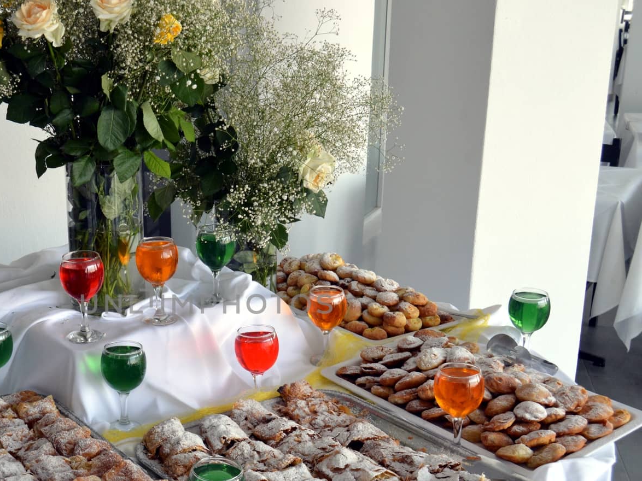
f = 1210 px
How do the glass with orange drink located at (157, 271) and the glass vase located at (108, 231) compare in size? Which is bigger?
the glass vase
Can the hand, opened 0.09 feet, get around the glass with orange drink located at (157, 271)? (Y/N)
N
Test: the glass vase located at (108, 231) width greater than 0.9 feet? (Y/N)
N
